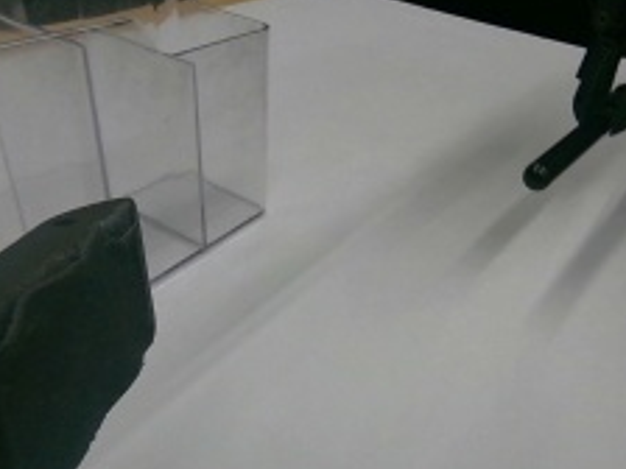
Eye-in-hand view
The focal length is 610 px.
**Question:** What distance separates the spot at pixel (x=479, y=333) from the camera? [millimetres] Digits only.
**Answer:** 229

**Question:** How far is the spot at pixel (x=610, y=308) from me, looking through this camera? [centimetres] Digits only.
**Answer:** 24.4

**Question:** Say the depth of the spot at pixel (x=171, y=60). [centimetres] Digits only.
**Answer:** 20.8

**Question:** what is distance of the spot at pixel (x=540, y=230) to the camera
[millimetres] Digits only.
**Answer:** 293

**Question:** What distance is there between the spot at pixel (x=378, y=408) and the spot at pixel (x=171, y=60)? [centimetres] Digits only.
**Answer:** 13.4

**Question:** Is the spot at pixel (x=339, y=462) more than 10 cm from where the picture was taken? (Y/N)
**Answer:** Y.

